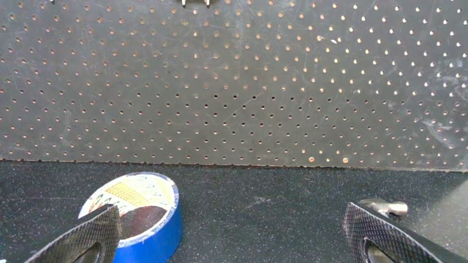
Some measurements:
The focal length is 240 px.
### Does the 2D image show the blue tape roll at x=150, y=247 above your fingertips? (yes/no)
no

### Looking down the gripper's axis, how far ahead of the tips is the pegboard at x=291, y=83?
23.4 centimeters

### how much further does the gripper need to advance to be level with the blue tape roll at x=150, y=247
5.9 centimeters

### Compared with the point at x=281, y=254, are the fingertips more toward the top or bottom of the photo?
top

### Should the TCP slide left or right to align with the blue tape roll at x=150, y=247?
left

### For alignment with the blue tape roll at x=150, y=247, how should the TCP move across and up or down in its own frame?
7.2 centimeters to the left, 10.8 centimeters down

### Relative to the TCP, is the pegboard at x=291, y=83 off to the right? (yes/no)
yes

